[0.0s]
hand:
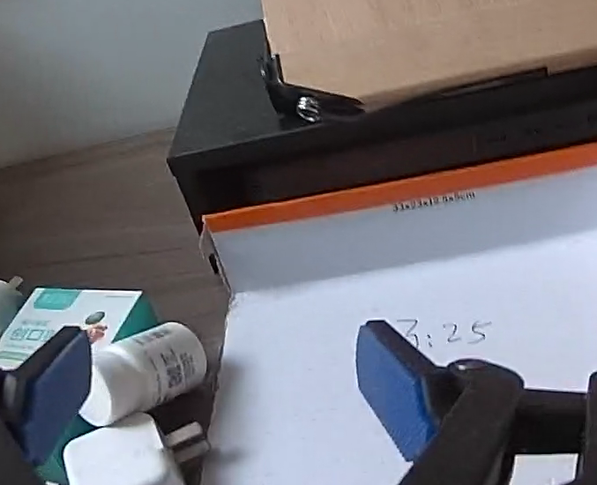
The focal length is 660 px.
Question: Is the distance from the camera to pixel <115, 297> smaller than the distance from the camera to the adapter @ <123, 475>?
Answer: nope

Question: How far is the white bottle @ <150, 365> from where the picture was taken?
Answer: 0.265 meters

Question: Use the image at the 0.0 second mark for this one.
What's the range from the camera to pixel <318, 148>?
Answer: 0.314 meters

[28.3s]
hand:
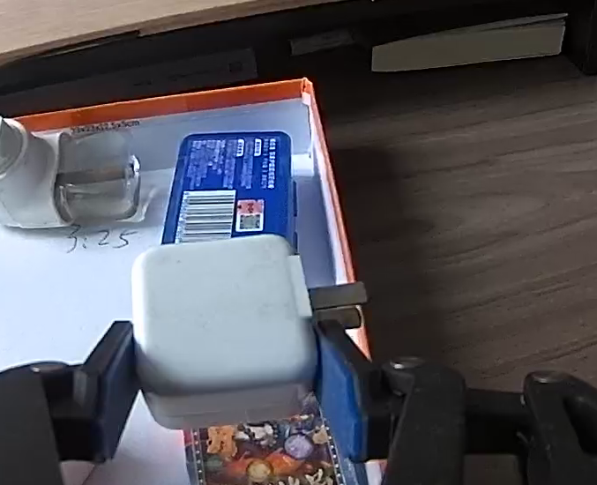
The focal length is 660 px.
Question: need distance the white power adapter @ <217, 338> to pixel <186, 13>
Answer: 0.237 meters

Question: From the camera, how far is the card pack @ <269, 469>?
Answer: 0.222 meters

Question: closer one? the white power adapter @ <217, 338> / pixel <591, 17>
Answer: the white power adapter @ <217, 338>

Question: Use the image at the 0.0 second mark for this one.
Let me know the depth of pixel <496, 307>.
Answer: 0.290 meters

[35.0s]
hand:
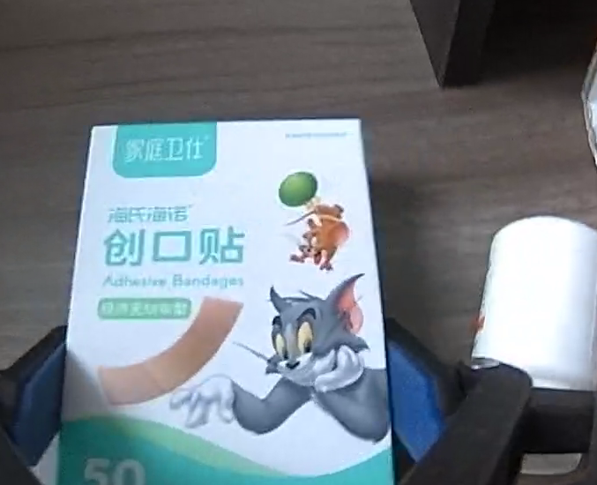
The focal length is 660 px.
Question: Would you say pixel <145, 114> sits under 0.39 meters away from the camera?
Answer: yep

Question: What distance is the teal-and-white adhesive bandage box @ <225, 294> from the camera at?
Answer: 0.129 meters

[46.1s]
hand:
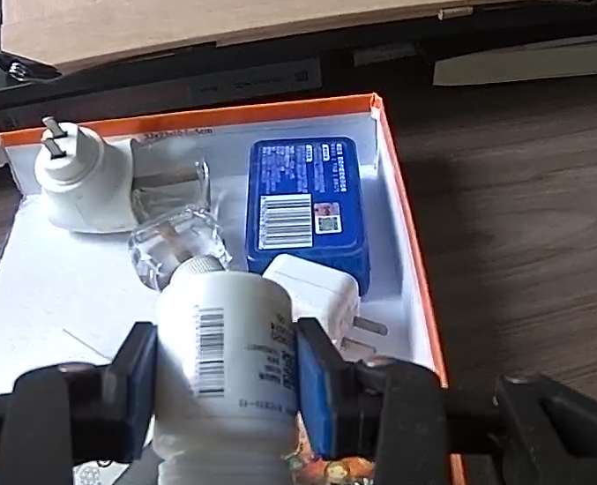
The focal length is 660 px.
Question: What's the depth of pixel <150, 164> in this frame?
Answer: 0.353 meters

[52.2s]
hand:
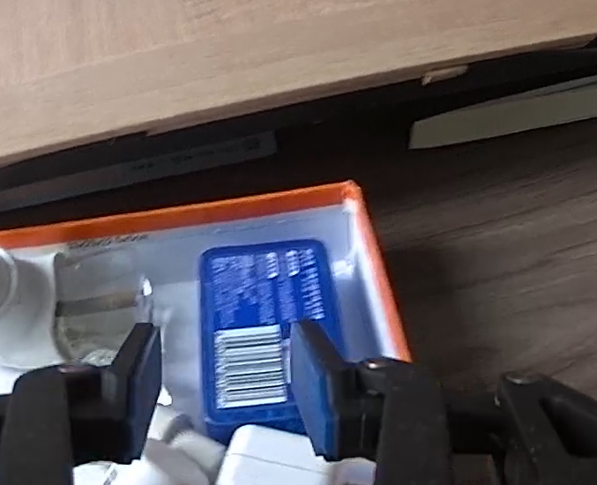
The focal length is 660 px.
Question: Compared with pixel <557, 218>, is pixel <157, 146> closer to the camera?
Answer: yep

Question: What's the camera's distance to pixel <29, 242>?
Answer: 0.284 meters

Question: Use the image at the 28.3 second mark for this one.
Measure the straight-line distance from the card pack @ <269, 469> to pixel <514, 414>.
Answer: 0.150 meters

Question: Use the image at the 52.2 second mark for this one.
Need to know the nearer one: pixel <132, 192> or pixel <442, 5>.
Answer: pixel <442, 5>

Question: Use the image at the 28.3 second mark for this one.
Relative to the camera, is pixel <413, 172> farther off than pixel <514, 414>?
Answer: yep

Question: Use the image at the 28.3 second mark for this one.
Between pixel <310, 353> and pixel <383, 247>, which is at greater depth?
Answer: pixel <383, 247>

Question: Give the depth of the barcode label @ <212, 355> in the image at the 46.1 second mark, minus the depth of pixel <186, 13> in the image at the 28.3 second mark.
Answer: -0.197 meters

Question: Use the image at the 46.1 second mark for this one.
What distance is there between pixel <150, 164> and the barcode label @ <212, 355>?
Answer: 0.249 meters

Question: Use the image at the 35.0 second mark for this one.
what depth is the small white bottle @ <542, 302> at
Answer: 0.137 meters

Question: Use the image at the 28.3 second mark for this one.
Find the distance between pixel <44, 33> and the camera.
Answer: 0.315 meters

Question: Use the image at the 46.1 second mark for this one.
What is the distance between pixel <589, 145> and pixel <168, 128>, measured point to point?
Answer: 0.259 meters

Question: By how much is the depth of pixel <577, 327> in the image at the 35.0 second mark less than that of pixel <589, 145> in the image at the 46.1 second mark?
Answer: 0.249 meters

